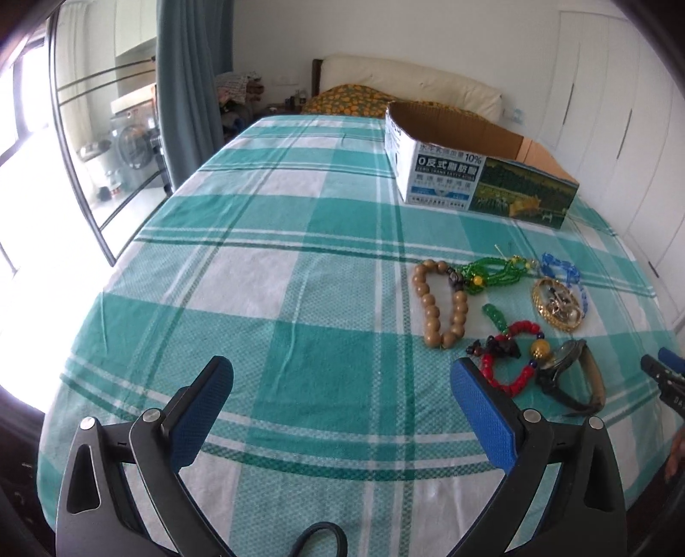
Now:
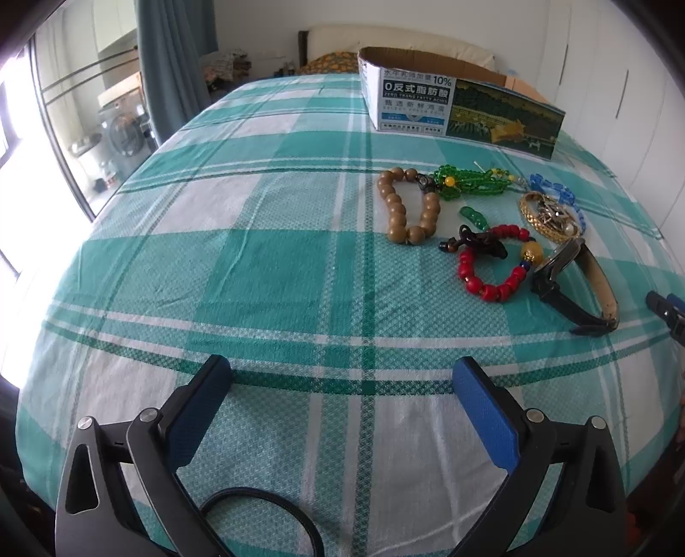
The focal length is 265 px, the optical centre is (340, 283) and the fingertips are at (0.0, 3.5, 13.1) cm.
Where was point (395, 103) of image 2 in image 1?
[426, 177]
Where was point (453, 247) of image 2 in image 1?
[478, 352]
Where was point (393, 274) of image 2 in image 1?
[429, 378]
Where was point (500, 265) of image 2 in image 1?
[514, 363]
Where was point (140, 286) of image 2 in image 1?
[184, 369]
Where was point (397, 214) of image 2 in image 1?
[432, 318]
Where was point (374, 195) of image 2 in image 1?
[409, 291]
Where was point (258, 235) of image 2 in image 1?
[306, 331]
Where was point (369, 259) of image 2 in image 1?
[409, 364]
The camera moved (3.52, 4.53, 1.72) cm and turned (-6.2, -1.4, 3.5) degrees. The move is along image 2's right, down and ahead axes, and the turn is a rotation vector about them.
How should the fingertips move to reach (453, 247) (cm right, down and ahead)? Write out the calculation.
In image 1: (478, 352)
Lens distortion: too large to triangulate
Depth: about 14.6 cm
Right of the camera: about 6.7 cm
Down from the camera: about -2.2 cm
Offset = (right, down, depth) - fingertips = (6.7, -2.2, 14.6) - (0.0, 3.5, 13.1) = (6.7, -5.7, 1.5) cm
Would closing now pinch that exact spot? no
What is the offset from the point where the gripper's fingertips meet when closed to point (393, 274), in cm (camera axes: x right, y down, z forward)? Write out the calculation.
In image 1: (429, 378)
Lens distortion: too large to triangulate
Depth: about 14.3 cm
Right of the camera = (x - centre x) * depth / focal length = (393 - 340) * 14.3 / 265 = 2.9 cm
Down from the camera = (y - centre y) * depth / focal length = (274 - 283) * 14.3 / 265 = -0.5 cm
Offset = (right, down, depth) - fingertips = (2.9, -0.5, 14.3) - (0.0, 3.5, 13.1) = (2.9, -4.0, 1.2) cm
Would closing now pinch that exact spot? no
